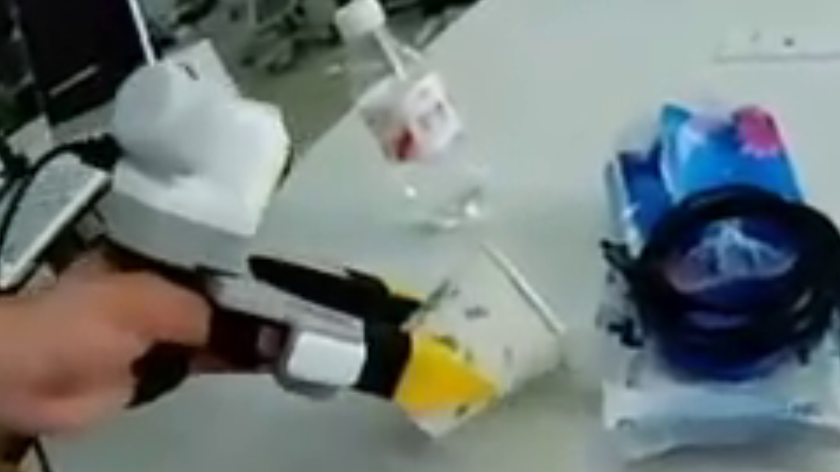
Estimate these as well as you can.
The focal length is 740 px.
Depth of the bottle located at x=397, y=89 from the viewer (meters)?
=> 0.469
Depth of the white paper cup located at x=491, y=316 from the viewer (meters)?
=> 0.332
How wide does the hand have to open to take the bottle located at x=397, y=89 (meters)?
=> 0.059
